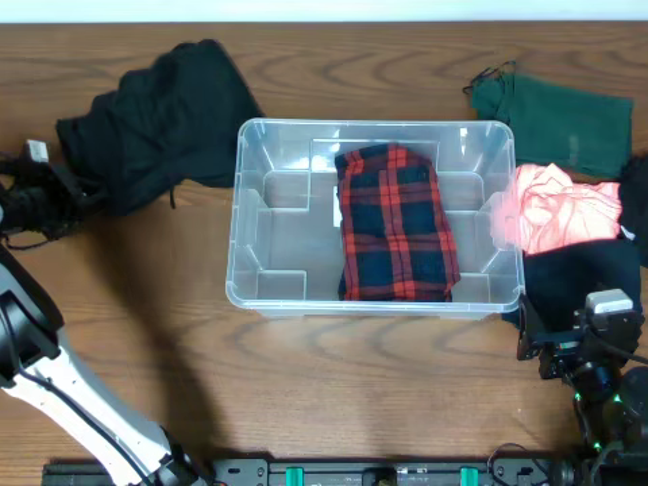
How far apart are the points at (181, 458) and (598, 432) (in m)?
0.457
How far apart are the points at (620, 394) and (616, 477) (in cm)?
9.1
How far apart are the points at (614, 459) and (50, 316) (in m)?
0.558
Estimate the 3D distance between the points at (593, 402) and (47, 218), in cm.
72.5
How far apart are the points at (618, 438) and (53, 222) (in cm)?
75.1
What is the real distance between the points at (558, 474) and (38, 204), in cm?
73.7
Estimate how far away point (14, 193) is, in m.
0.813
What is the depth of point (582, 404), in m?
0.677
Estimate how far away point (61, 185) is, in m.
0.842
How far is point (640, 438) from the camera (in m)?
0.570
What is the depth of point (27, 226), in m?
0.828
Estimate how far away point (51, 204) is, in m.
0.840
